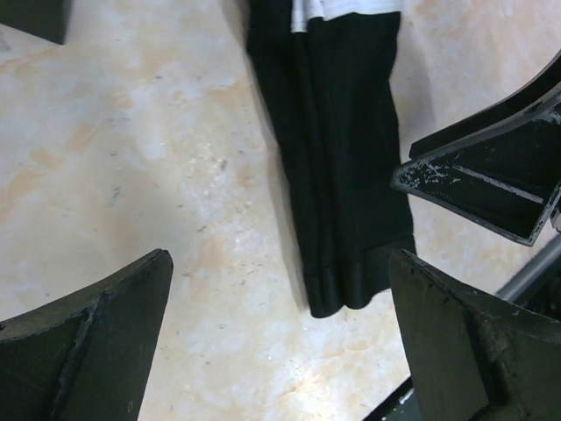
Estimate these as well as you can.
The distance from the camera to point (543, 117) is 0.18 meters.
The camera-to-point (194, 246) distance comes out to 0.21 meters.
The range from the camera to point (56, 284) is 0.18 meters.
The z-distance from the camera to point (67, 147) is 0.18 meters.
